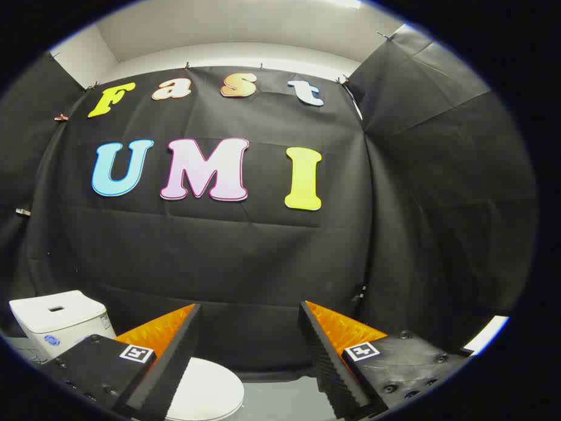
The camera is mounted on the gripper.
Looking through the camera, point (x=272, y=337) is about 64.2 centimetres away.
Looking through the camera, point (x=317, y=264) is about 73.8 centimetres away.
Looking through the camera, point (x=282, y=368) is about 61.5 centimetres away.
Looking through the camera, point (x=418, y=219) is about 61.9 centimetres away.
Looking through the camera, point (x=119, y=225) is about 62.3 centimetres away.
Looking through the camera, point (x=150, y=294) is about 59.3 centimetres away.
